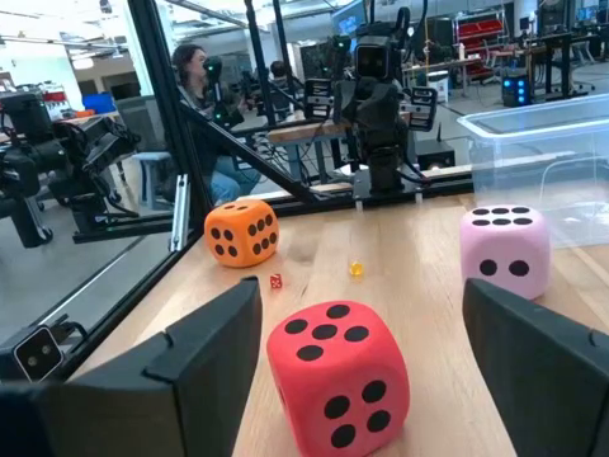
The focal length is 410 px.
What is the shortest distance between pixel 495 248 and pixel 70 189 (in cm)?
78.1

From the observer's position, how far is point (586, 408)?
2.40 inches

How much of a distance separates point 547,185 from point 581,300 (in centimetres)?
13.2

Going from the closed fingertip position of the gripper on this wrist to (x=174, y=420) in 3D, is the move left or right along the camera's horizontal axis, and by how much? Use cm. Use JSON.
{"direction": "left", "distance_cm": 3.5}

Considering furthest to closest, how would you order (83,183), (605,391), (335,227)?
1. (83,183)
2. (335,227)
3. (605,391)

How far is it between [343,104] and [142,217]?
0.53 meters

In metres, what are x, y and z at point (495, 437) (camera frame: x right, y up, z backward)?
(0.128, -0.139, -0.266)

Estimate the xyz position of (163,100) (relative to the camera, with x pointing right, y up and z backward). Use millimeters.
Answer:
(-246, 223, -731)

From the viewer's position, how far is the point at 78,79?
16.205 ft

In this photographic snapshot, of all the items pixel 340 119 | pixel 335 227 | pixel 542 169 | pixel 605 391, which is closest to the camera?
pixel 605 391

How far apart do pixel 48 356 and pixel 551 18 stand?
5.03 m

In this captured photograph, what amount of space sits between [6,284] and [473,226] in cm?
361.5

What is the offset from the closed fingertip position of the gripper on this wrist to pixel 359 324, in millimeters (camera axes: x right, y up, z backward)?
(21, -47, -170)

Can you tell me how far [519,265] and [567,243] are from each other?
0.470ft

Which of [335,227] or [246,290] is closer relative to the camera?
[246,290]

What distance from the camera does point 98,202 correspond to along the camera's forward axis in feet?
2.81

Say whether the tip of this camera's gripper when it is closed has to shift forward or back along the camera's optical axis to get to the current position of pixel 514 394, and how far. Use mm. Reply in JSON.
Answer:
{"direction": "back", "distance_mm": 28}

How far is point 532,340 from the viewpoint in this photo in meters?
0.07

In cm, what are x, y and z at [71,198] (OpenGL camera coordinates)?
(-45.5, 5.9, -82.9)

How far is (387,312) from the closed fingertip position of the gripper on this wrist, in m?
0.33

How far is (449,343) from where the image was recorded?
1.184 ft

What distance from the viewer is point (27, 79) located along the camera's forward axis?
455.4 cm

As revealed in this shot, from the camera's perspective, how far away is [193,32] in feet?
16.59

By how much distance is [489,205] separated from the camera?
0.48m

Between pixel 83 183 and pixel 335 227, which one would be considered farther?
pixel 83 183

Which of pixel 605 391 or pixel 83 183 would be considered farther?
pixel 83 183

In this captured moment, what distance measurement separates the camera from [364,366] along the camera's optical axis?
25.2cm
